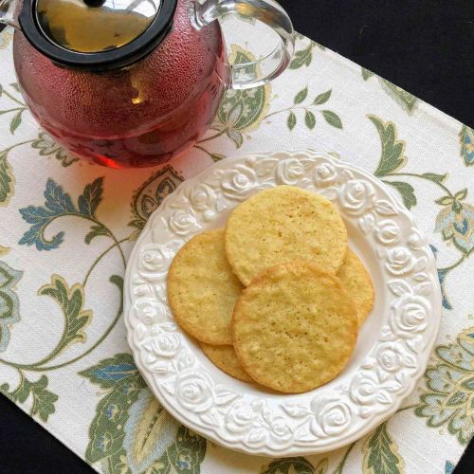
Before the grasp: does the golden brown cookie at <294, 327> fit within a 1 inch grip aperture? no
Before the grasp: does the white ceramic plate at <378, 336> fit within a 5 inches grip aperture? no
How far from the camera would you say the white ceramic plate at <378, 336> is? I'd estimate 25.4 inches.
Please tell me the depth of the golden brown cookie at <294, 327> as seen from the camera. About 25.1 inches.
